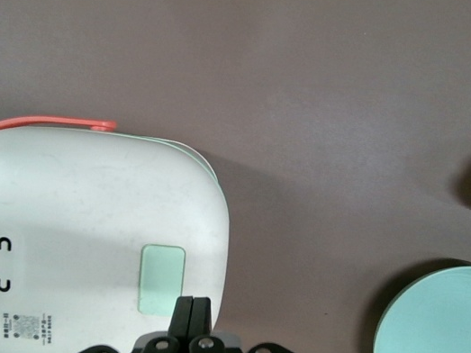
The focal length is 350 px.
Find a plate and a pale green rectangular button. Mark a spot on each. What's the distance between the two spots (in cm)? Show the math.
Plate: pixel (447, 333), depth ≈ 40.5 cm
Pale green rectangular button: pixel (163, 279), depth ≈ 20.6 cm
Gap in the image plane ≈ 32.4 cm
Depth gap = 40.5 − 20.6 = 19.9 cm
Total distance = √(gap in the image plane² + depth gap²) = √(32.4² + 19.9²) = 38.0 cm
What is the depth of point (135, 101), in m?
0.369
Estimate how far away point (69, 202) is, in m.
0.198
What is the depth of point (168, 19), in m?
0.357
